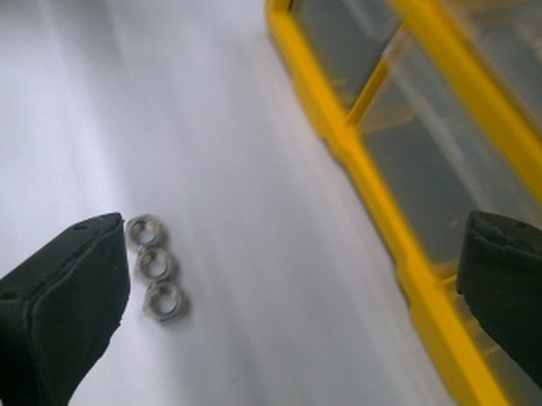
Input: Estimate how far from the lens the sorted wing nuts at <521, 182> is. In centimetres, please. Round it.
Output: no sorted wing nuts visible
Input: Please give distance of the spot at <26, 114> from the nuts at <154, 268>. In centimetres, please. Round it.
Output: 14 centimeters
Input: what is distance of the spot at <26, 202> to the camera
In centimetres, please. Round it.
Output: 22 centimeters
